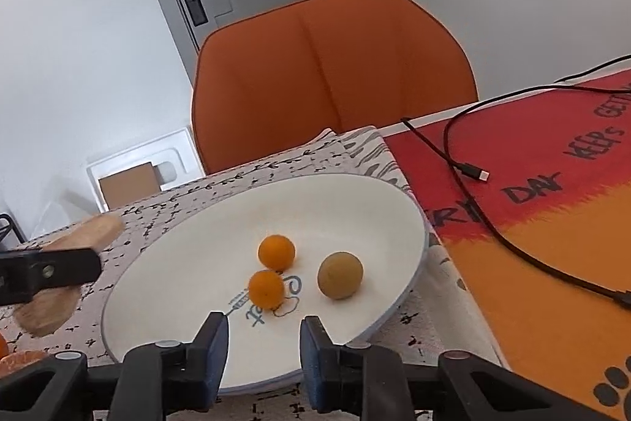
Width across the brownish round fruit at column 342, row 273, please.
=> about 26 mm
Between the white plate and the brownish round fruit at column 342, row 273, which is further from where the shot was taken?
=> the white plate
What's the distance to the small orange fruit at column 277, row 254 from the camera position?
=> about 302 mm
